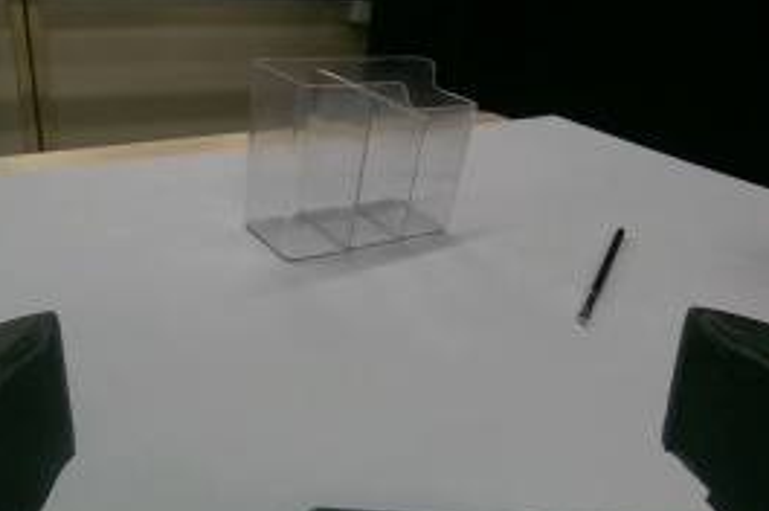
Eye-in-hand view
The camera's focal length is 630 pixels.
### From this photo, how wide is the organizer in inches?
5.2

